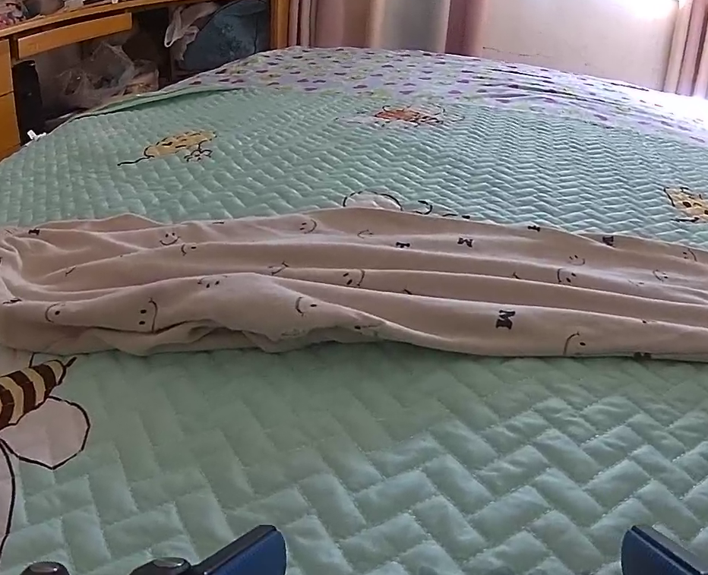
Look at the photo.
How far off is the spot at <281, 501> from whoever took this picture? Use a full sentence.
Relative to the camera, the spot at <281, 501> sits at a depth of 195 mm.
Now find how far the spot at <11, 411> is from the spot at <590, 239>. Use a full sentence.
The estimated distance from the spot at <11, 411> to the spot at <590, 239> is 371 mm.
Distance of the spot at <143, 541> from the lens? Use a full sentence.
The spot at <143, 541> lies at roughly 177 mm from the camera.
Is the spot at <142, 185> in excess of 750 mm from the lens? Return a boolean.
false
